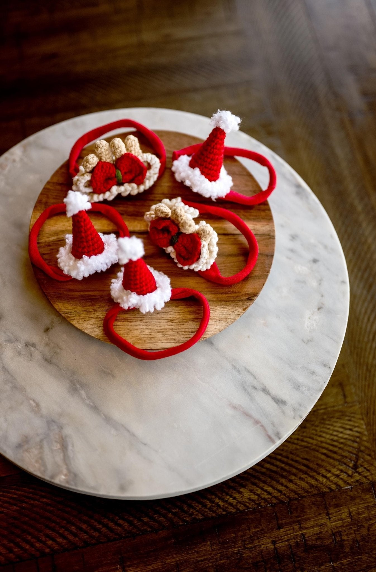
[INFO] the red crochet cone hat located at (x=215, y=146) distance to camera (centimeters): 69
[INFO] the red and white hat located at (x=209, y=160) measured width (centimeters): 7
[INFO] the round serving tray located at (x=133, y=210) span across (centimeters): 27
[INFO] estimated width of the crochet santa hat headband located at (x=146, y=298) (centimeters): 10
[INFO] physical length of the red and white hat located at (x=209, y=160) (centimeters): 10
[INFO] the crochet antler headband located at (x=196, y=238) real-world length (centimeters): 13
